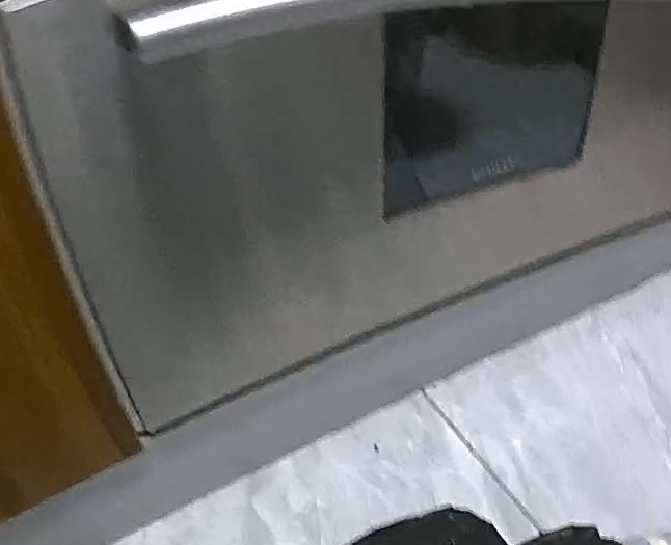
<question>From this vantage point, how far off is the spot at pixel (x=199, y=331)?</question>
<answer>~0.414 m</answer>
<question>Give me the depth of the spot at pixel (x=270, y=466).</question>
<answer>~0.540 m</answer>
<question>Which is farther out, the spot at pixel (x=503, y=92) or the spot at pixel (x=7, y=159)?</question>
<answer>the spot at pixel (x=503, y=92)</answer>
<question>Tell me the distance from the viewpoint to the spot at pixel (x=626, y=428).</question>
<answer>~0.547 m</answer>
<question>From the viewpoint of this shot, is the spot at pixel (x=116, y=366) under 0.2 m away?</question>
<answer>no</answer>
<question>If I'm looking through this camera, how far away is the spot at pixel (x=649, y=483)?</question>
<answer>~0.499 m</answer>
